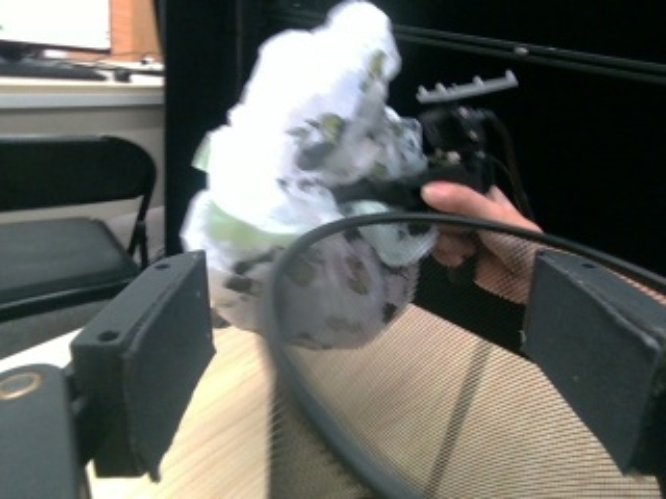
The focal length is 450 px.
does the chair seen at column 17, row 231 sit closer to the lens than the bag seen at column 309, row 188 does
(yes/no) No
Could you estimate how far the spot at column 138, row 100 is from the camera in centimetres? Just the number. 157.3
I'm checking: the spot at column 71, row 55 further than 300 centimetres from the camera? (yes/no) No
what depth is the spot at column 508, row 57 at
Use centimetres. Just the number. 112.6
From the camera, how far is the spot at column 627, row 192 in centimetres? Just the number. 107.0
